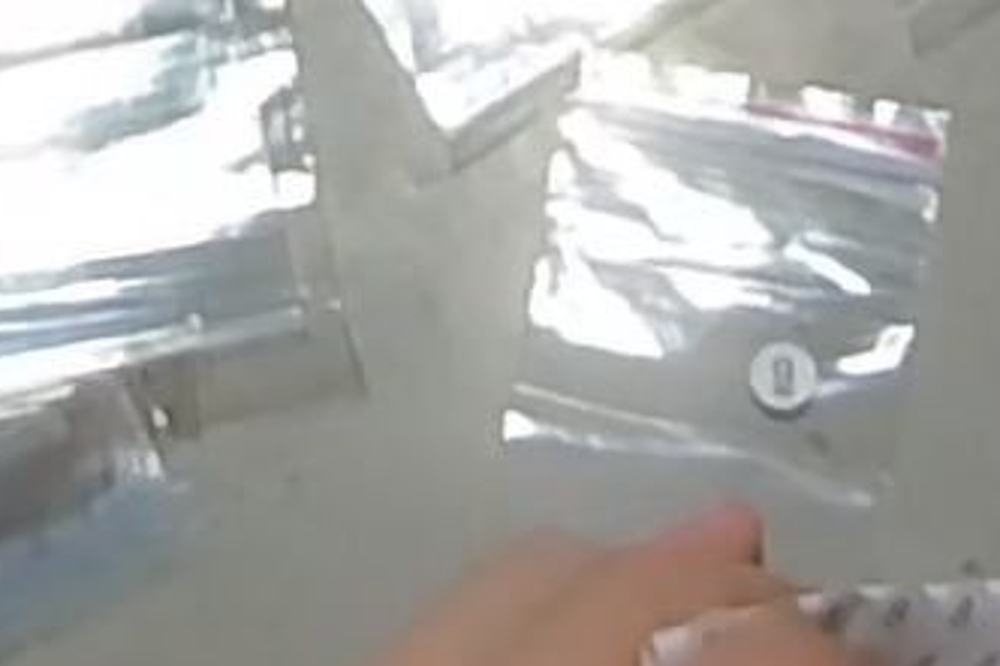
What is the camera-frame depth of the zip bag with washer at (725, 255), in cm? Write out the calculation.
Opposite edges: (752, 76), (680, 466)
True size across the line of sight ≈ 6.1 cm
Apparent size = √((752 − 680)² + (466 − 76)²) = 397 px
Focal length ≈ 2030 px
Depth = focal length × true size / apparent size = 2030 × 6.1 / 397 = 31.2 cm
